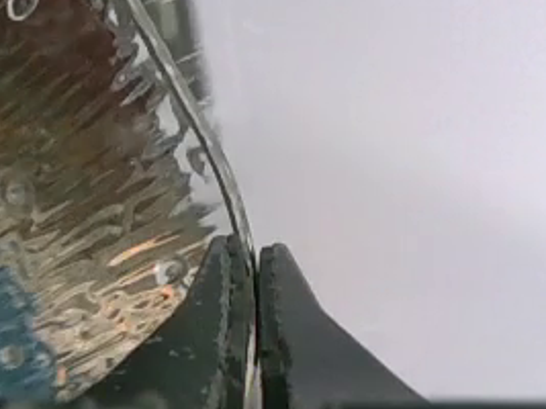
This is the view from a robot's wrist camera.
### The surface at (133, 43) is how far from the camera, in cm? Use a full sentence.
In this image, the depth of the surface at (133, 43) is roughly 14.0 centimeters.

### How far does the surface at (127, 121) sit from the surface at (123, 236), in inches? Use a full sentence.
The real-world distance between the surface at (123, 236) and the surface at (127, 121) is approximately 1.0 inches.

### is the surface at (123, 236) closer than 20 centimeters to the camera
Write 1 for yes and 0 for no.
1

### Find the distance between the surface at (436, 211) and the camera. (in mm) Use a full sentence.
From where the picture was taken, the surface at (436, 211) is about 664 millimeters away.

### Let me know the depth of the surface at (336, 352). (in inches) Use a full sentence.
Relative to the camera, the surface at (336, 352) sits at a depth of 3.6 inches.

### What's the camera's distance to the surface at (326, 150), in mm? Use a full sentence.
Looking through the camera, the surface at (326, 150) is about 674 millimeters away.

